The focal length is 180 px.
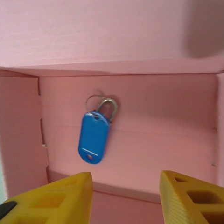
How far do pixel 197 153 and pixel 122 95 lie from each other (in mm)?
67

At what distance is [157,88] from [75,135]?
3.18 inches

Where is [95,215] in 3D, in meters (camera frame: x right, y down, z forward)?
(-0.015, 0.094, 0.166)

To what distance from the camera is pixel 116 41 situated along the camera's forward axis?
84 millimetres

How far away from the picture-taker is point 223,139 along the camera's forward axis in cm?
11.6

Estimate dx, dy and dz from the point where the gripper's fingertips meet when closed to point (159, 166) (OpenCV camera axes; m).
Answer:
(0.029, 0.006, 0.044)

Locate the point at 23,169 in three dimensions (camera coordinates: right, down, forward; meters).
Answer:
(-0.071, 0.046, 0.150)

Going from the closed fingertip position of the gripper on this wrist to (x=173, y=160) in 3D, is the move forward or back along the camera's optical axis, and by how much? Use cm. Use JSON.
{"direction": "forward", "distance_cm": 3.9}

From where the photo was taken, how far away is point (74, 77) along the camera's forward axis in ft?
0.495

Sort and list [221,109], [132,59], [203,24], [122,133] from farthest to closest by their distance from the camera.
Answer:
1. [122,133]
2. [221,109]
3. [132,59]
4. [203,24]

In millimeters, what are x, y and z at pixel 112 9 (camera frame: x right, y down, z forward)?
(0, -41, 73)

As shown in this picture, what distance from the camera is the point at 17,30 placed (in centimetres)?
9.5

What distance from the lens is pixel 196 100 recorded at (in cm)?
11.8

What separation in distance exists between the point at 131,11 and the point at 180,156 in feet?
0.331

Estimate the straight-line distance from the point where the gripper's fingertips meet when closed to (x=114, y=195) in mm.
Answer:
74

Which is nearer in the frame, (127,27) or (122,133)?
(127,27)

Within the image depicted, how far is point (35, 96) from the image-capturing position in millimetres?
160

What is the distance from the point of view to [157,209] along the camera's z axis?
143 millimetres

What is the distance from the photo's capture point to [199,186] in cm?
7.0

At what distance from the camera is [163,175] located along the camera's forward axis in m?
0.083

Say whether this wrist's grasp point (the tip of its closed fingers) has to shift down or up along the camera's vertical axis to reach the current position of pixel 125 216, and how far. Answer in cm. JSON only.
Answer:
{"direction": "down", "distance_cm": 5.4}

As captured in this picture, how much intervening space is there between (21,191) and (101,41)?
13.3 cm

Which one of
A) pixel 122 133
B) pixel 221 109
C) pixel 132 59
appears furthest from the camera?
pixel 122 133

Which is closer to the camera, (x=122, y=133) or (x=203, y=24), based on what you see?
(x=203, y=24)

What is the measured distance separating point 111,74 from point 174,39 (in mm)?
65
